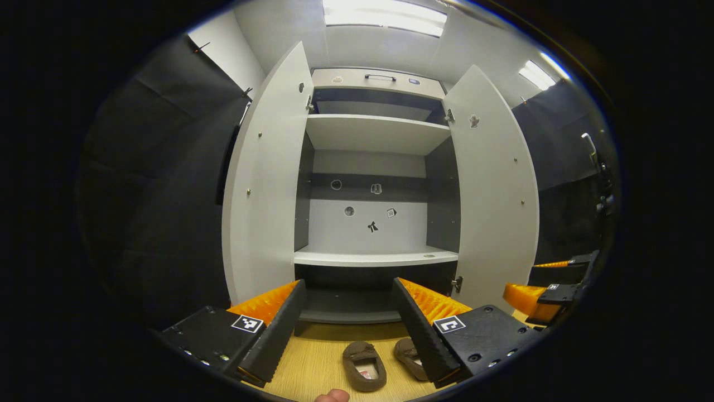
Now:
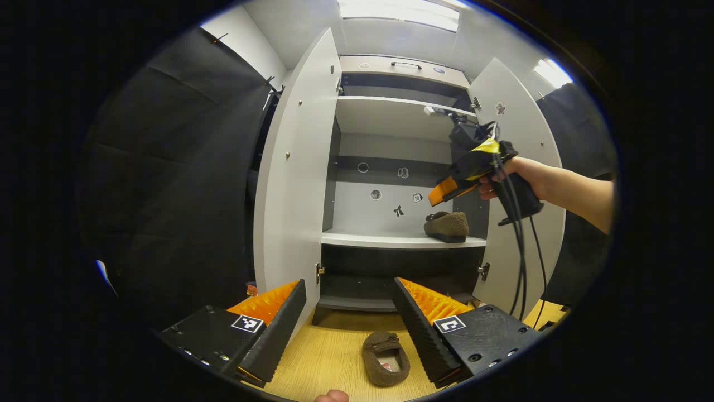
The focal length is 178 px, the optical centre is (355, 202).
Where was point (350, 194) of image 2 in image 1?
[323, 212]
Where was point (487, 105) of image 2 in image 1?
[461, 118]
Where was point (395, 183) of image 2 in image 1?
[369, 199]
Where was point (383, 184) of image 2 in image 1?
[356, 201]
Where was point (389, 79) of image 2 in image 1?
[361, 93]
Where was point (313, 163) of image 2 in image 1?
[280, 189]
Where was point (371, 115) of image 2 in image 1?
[342, 132]
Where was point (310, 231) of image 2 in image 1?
[282, 251]
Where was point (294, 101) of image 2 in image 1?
[254, 134]
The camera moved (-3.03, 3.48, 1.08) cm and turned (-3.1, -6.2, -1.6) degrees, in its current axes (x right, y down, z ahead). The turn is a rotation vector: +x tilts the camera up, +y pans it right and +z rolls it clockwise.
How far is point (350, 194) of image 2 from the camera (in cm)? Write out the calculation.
Same point in image 1: (323, 212)
Lens distortion: small
Without the rotation = (323, 212) rotated by (3.1, 6.2, 1.6) degrees = (342, 202)
Shift in x = 342 - 350 = -8 px, too small to triangulate
Depth by eye ~ 72.6 cm
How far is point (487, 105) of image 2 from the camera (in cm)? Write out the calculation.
Same point in image 1: (461, 118)
Lens distortion: too large to triangulate
Depth by eye ~ 34.5 cm
